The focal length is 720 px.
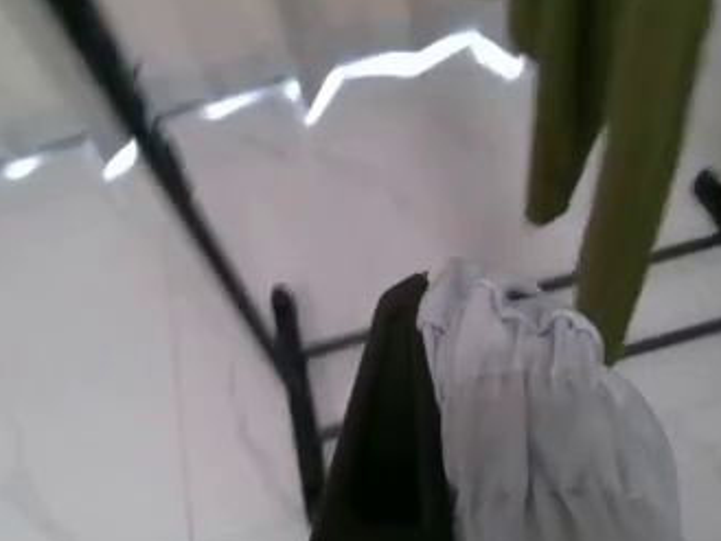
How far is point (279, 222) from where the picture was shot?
4.210 feet

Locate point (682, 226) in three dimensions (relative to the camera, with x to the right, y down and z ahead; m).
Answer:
(0.513, -0.068, 1.127)

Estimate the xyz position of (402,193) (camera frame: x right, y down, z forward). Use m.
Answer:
(0.075, -0.132, 1.273)

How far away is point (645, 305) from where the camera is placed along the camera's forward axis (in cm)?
105.9

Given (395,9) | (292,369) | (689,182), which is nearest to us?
(292,369)

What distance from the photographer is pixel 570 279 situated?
1.092 m

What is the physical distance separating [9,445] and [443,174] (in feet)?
2.771

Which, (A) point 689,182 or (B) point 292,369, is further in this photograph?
(A) point 689,182

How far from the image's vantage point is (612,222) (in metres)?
0.533

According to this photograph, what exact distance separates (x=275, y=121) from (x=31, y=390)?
672 mm

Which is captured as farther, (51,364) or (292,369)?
(51,364)

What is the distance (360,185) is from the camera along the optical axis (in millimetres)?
1303

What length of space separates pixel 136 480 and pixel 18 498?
185mm

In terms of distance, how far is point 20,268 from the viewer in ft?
4.309

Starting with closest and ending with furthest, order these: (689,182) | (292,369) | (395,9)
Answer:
(292,369)
(689,182)
(395,9)

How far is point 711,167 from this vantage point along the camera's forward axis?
1190 millimetres

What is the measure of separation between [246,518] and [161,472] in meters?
0.155

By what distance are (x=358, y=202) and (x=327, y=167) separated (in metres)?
0.108

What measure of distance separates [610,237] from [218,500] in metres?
0.691

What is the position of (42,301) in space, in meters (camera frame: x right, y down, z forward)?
(-0.557, 0.056, 1.260)

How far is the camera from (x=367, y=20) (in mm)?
1378

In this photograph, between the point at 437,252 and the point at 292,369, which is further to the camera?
the point at 437,252

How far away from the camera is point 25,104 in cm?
133.2
